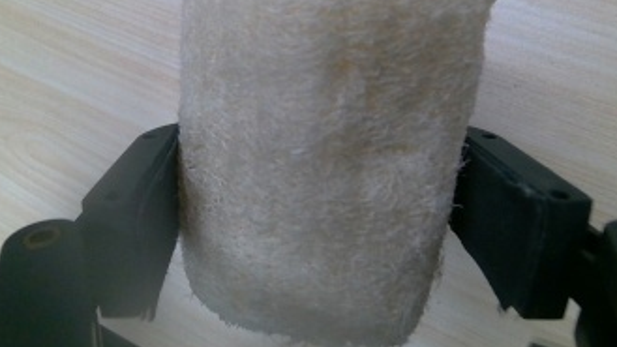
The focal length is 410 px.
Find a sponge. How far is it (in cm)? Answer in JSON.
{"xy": [336, 8], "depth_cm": 5.9}
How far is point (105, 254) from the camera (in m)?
0.067
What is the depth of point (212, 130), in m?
0.072
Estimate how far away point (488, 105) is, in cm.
15.3
